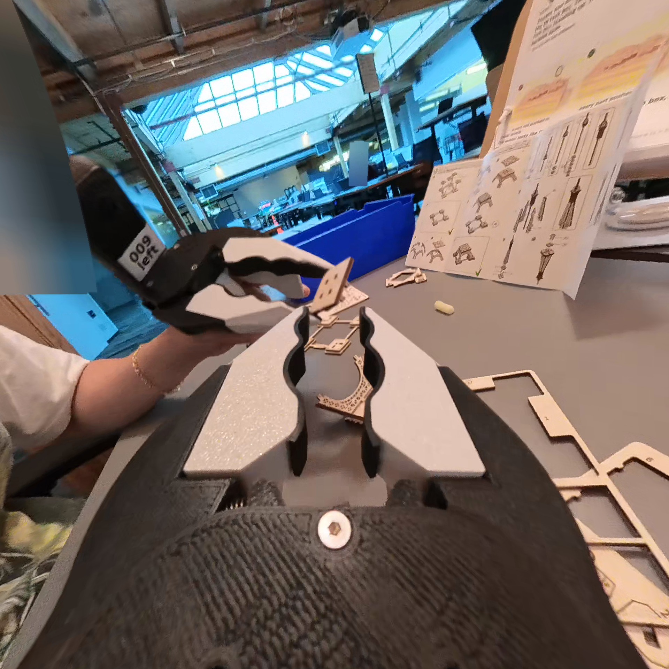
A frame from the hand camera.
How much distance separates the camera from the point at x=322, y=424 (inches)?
9.5 inches

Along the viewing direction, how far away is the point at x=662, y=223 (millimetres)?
315 millimetres

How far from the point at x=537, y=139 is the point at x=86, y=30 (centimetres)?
562.9 centimetres

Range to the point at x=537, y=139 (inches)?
12.4 inches

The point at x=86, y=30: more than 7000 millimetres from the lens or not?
no

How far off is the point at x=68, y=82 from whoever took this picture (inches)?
148.7 inches

